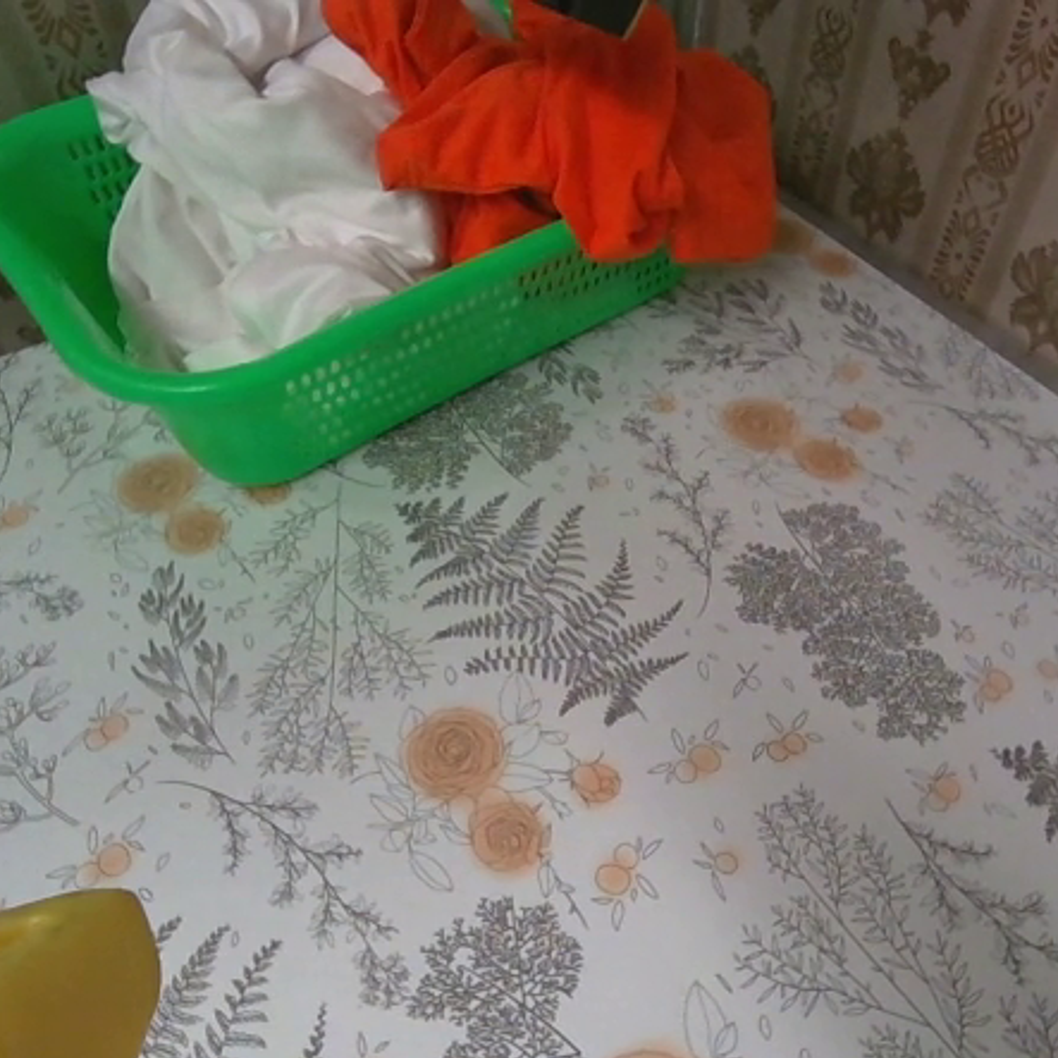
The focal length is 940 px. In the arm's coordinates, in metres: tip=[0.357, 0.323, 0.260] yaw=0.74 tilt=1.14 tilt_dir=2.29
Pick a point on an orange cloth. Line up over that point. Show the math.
Orange cloth: pixel (634, 132)
Where the gripper would land: below the picture
Gap right in the picture ≈ 0.019 m
Gap up in the picture ≈ 0.363 m
Picture right, in the arm's axes = (cos(yaw), sin(yaw)) = (cos(0.74), sin(0.74)) = (0.738, 0.674)
Picture up, in the arm's axes = (-sin(yaw), cos(yaw)) = (-0.674, 0.738)
Move = gap right × picture right + gap up × picture up = 0.019 × (0.738, 0.674) + 0.363 × (-0.674, 0.738) = (-0.231, 0.281) m
New position = tip + move = (0.357, 0.323) + (-0.231, 0.281) = (0.126, 0.604) m
Length of the move = √((-0.231)² + 0.281²) = 0.364 m
Lined up before the move (within 0.02 m)? 0.364 ≥ 0.02, so no
